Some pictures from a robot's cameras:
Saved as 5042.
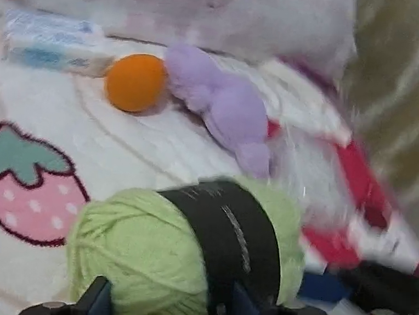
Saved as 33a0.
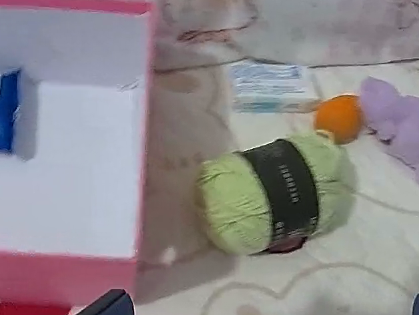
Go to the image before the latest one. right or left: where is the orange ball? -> left
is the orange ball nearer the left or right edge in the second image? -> right
